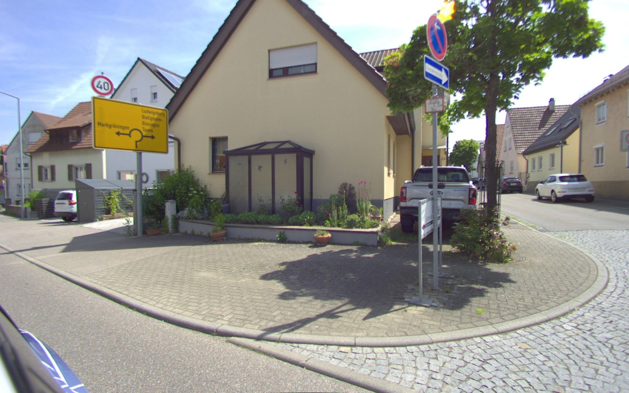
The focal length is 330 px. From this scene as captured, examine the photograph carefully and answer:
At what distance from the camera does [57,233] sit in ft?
41.5

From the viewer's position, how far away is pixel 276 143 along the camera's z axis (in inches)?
432

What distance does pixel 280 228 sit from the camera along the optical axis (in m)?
8.32

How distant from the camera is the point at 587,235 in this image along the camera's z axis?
337 inches

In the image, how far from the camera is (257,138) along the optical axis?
36.7ft

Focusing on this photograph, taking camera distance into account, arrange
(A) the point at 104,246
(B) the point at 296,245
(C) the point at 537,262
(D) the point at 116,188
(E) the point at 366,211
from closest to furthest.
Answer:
(C) the point at 537,262, (B) the point at 296,245, (E) the point at 366,211, (A) the point at 104,246, (D) the point at 116,188

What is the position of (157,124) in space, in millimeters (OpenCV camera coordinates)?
(-5146, -2308, 11018)

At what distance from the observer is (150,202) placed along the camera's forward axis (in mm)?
18162

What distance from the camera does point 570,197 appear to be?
57.5 feet

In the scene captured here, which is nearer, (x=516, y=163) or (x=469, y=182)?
(x=469, y=182)

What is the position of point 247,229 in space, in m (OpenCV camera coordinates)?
(-1.68, 0.89, 8.85)

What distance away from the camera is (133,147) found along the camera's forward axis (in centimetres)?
1049

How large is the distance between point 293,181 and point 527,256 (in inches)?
266

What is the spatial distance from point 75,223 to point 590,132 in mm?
31537

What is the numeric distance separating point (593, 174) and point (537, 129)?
17934mm

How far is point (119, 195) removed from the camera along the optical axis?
16425 mm

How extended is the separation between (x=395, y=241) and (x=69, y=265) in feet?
23.9

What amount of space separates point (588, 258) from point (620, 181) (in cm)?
1731

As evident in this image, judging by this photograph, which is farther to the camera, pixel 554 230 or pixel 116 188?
pixel 116 188

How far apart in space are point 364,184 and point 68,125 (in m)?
29.2

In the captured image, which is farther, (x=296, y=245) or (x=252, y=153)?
(x=252, y=153)

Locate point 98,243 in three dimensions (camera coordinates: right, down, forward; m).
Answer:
(-6.47, 1.42, 10.02)

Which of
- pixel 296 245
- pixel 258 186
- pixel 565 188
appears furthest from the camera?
pixel 565 188
